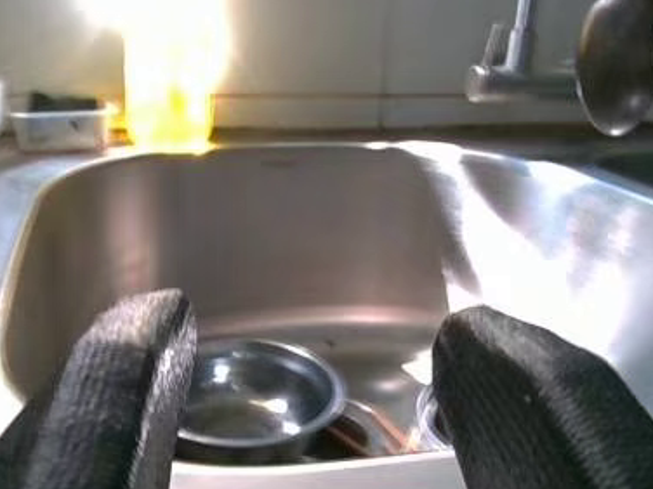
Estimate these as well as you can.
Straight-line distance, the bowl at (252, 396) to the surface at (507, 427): 53.6 centimeters.
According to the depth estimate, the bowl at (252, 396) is 59.7 centimeters from the camera.
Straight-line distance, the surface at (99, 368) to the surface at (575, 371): 5.0 centimeters.
